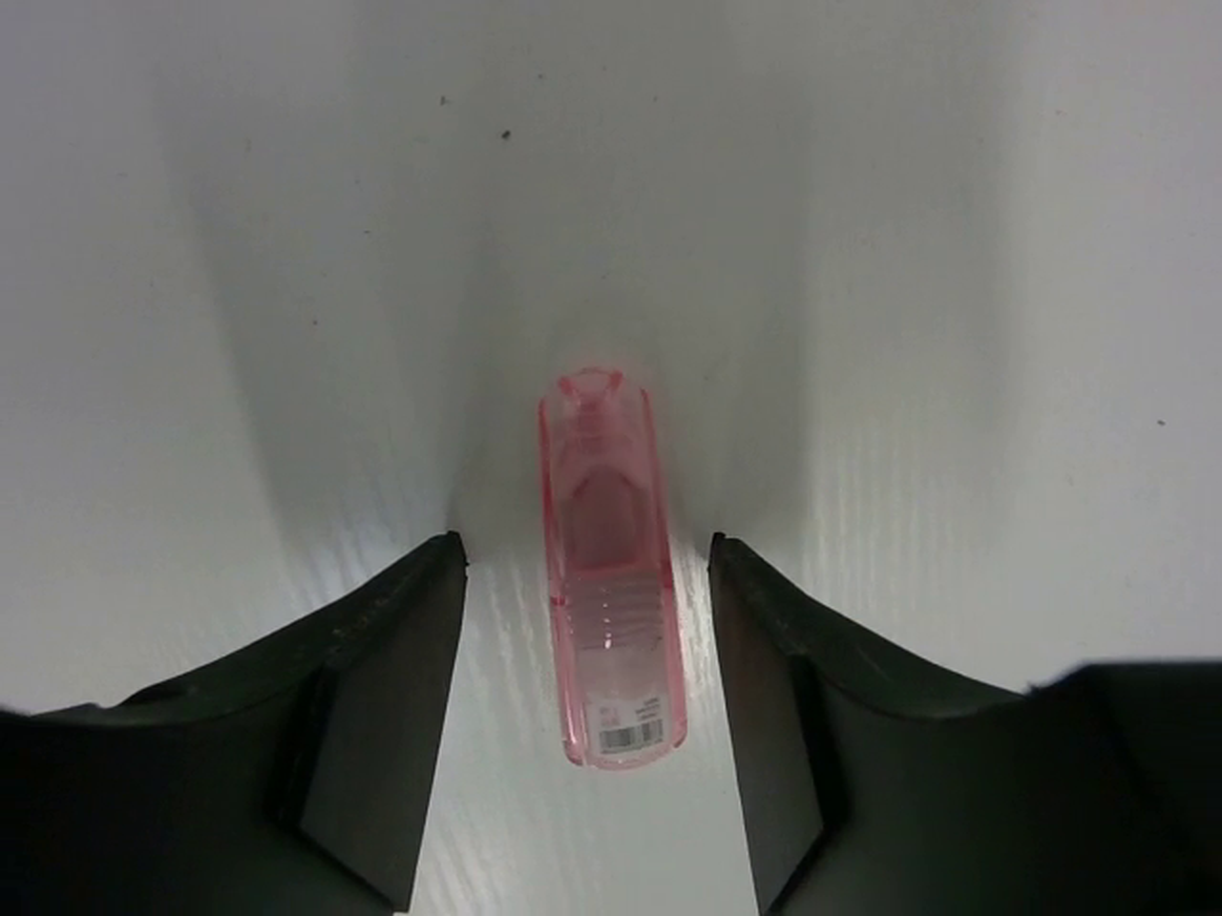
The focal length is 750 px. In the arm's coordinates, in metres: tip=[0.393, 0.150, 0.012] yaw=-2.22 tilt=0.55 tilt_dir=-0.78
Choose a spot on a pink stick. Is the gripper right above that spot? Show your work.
Pink stick: pixel (608, 573)
Spot straight below the gripper: (584, 552)
Offset right in the image ≈ 0.004 m
Offset up in the image ≈ -0.001 m
Image right, in the arm's axes = (cos(yaw), sin(yaw)) = (cos(-2.22), sin(-2.22)) = (-0.605, -0.797)
Image up, in the arm's axes = (-sin(yaw), cos(yaw)) = (0.797, -0.605)
Move = offset right × image right + offset up × image up = 0.004 × (-0.605, -0.797) + (-0.001) × (0.797, -0.605) = (-0.003, -0.003) m
Goal = tip + move = (0.393, 0.150) + (-0.003, -0.003) = (0.390, 0.147) m
Length of the move = √((-0.003)² + (-0.003)²) = 0.004 m
Lined up (within 0.02 m)? 0.004 < 0.02, so yes
